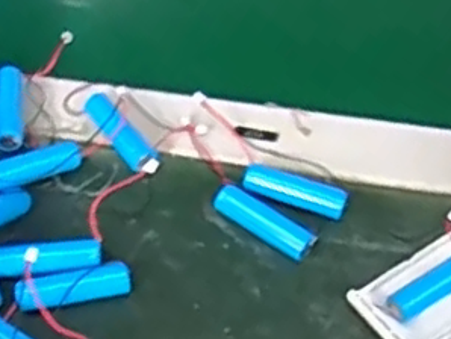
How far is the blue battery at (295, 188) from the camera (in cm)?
42.1
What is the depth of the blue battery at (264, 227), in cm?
41.1
